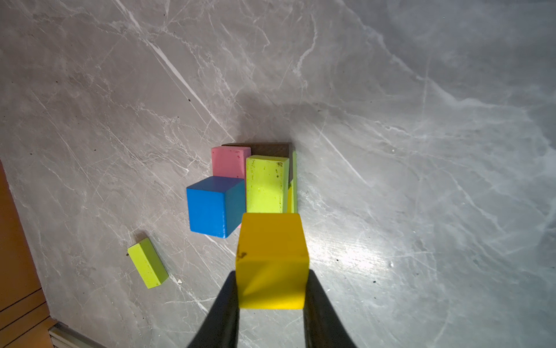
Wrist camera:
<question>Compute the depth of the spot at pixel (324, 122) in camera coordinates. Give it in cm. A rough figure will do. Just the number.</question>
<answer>16</answer>
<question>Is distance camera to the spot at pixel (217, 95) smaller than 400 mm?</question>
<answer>Yes</answer>
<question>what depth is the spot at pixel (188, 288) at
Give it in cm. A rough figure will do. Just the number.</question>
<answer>26</answer>
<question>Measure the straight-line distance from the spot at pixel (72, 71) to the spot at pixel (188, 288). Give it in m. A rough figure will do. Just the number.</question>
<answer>0.31</answer>
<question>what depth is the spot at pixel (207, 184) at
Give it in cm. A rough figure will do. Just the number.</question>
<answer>13</answer>
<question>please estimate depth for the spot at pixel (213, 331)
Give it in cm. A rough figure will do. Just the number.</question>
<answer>6</answer>
